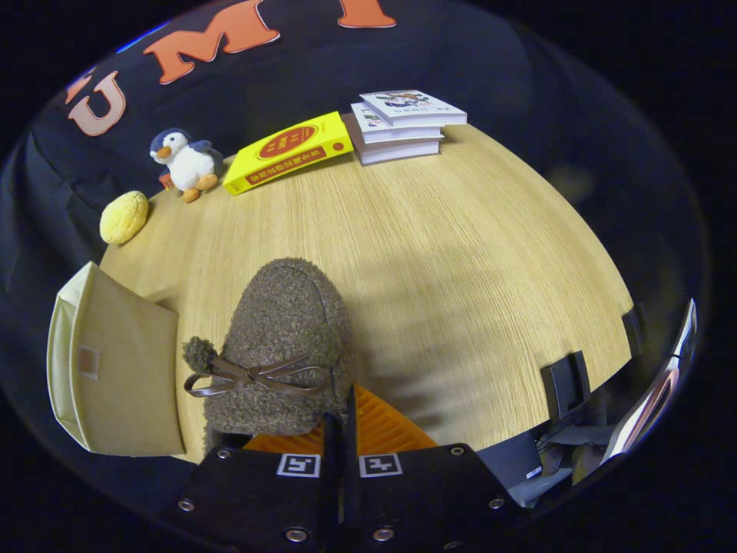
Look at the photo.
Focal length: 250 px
Input: Of the spot at (369, 309) and the fuzzy shoe at (282, 349), which lies nearer to the camera?
Output: The fuzzy shoe at (282, 349).
Input: Where along the depth axis is the desk at (454, 253), counting from the camera?
Output: Approx. 290 mm.
Input: closest to cam between the spot at (239, 340) and the spot at (305, 418)?
Output: The spot at (305, 418).
Input: The spot at (437, 175): how much farther than the spot at (268, 451)?
Output: Approx. 308 mm.
Input: Along the viewing direction, how far away is the spot at (258, 104)?
Output: Approx. 481 mm.
Input: The spot at (276, 312) is how far from the camera?
Output: Approx. 132 mm.
Input: What's the as-the-crow-flies distance from the fuzzy shoe at (282, 349) to the desk at (454, 253)?
Output: Approx. 239 mm.
